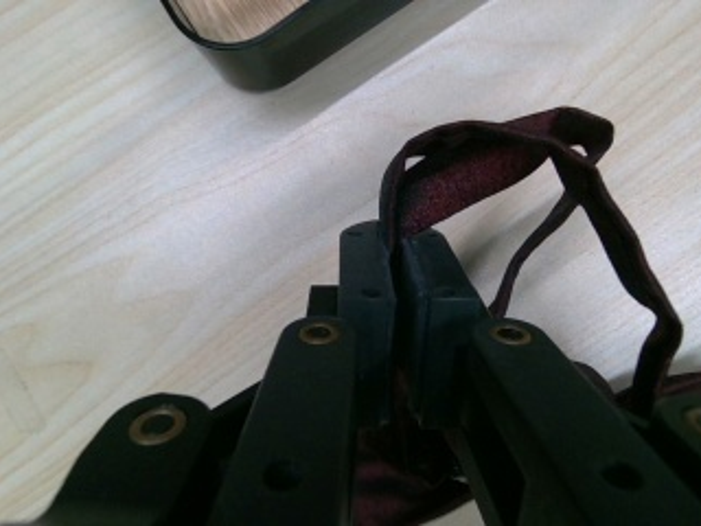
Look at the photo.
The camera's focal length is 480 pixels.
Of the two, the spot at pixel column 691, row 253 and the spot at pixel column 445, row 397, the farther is the spot at pixel column 691, row 253.
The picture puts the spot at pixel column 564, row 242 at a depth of six inches.
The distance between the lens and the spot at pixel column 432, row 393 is three inches.
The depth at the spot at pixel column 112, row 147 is six inches.
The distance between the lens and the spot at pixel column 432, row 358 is three inches.
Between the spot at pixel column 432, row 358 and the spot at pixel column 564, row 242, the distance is three inches.
